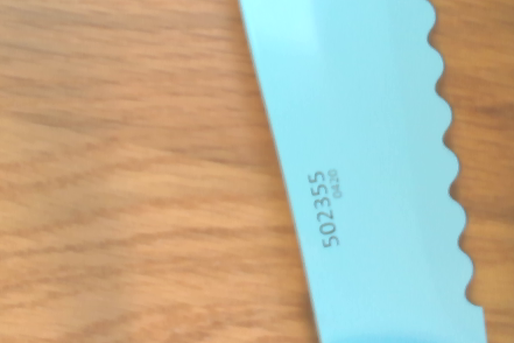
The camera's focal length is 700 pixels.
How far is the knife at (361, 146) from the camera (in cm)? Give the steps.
Real span ≈ 3.6 cm
Edge pixels: (282, 163), (445, 130)
Span in pixels = √((445 − 282)² + (163 − 130)²) = 166 px
Distance = focal length × real span ÷ span in pixels = 700 × 3.6 ÷ 166 = 15.2 cm
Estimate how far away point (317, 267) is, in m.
0.149
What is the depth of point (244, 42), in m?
0.155
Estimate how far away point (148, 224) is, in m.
0.155
